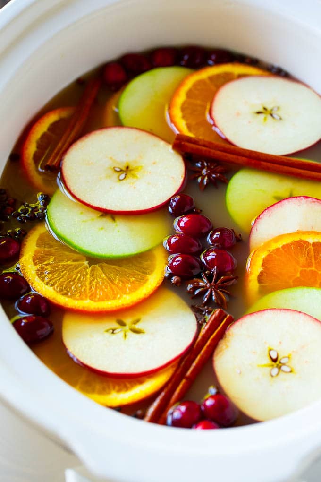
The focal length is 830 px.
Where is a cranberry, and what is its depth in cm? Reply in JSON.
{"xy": [33, 328], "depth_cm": 41.7}
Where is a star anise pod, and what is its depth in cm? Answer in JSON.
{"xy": [212, 287], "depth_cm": 43.8}
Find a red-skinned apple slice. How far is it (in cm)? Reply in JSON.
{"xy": [131, 337], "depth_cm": 41.9}
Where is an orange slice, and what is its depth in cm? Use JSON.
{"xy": [88, 274], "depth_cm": 44.2}
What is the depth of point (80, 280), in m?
0.44
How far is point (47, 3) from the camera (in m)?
0.50
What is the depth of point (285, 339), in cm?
41.4
